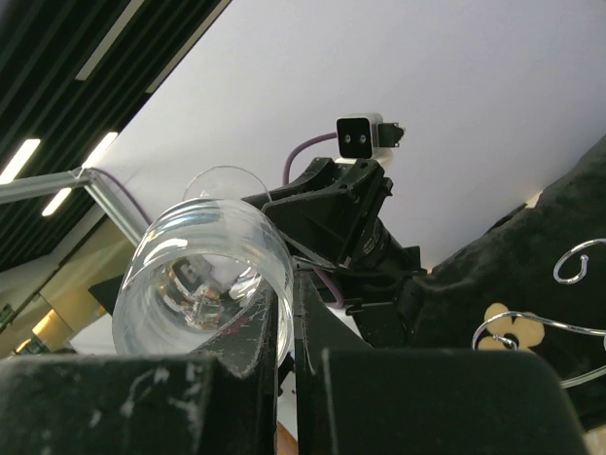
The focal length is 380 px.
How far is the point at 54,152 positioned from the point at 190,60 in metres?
2.639

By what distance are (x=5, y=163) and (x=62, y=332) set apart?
239.5cm

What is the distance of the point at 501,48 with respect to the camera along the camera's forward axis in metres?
0.664

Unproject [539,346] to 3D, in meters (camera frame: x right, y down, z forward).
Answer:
(0.343, 0.172, 0.548)

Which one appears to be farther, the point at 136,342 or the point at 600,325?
the point at 600,325

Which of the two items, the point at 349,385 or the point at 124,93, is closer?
the point at 349,385

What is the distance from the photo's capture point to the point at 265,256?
0.146m

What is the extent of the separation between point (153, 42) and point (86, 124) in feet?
2.704

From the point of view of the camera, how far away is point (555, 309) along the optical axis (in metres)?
0.540

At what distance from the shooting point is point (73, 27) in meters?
2.006

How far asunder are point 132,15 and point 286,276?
8.656ft

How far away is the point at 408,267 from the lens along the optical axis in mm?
406

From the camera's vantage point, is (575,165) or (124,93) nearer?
(575,165)

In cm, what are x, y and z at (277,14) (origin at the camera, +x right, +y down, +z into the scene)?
(-4.9, -41.6, 73.9)

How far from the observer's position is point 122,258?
4059 mm

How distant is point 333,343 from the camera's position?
8.1 cm

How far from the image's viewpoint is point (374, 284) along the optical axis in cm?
41.2

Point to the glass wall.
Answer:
(199, 293)
